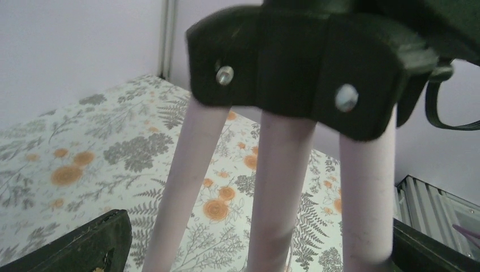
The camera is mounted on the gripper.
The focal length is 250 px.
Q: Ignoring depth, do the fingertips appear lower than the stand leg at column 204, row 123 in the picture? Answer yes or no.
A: yes
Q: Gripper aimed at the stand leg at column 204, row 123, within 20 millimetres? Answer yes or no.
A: no
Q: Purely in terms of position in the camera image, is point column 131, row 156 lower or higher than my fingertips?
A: higher
